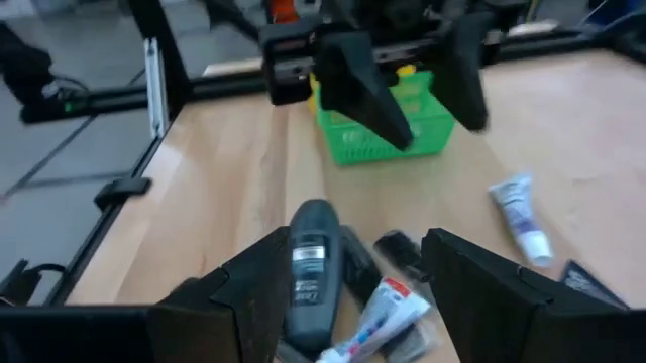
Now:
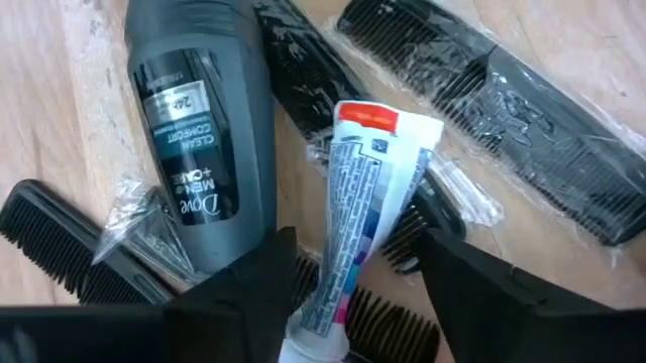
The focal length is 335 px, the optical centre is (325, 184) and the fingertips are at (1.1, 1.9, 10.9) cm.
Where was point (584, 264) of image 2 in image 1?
out of view
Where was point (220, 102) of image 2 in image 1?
[328, 256]
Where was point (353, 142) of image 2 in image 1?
[385, 290]
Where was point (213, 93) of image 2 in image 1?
[325, 252]
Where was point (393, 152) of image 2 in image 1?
[401, 303]
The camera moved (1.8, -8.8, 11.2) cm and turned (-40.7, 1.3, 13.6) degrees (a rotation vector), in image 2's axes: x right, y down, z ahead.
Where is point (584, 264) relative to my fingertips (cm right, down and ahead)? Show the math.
Match in image 1: out of view, so can't triangulate
Depth ≈ 10.1 cm
Right of the camera = (x − centre x) × depth / focal length = (584 − 325) × 10.1 / 335 = 7.8 cm
Down from the camera = (y − centre y) × depth / focal length = (264 − 184) × 10.1 / 335 = 2.4 cm
From the fingertips = (right, down, depth) − fingertips = (7.8, 2.4, 10.1) − (1.1, 1.9, 10.9) = (6.7, 0.5, -0.8) cm
Between the fingers? no
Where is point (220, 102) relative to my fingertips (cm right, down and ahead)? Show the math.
Match in image 1: (328, 256)
Lens distortion: small
Without the rotation = (328, 256) rotated by (40.7, -1.3, -13.6) degrees = (307, 2)
Parallax in y = 2 − 102 = -100 px
Pixels from centre = 2 − 184 = -182 px
Depth = (focal length × move down − pixels from centre × move ahead) / parallax = (335 × (-8.8) − (-182) × 11.2) / (-100) = (-2948 − (-2038.4)) / (-100) = -909.6 / (-100) = 9.1 cm
Right of the camera = (x − centre x) × depth / focal length = (220 − 325) × 9.1 / 335 = -2.9 cm
Down from the camera = (y − centre y) × depth / focal length = (102 − 184) × 9.1 / 335 = -2.2 cm
From the fingertips = (right, down, depth) − fingertips = (-2.9, -2.2, 9.1) − (1.1, 1.9, 10.9) = (-4.0, -4.1, -1.8) cm
Between the fingers? no
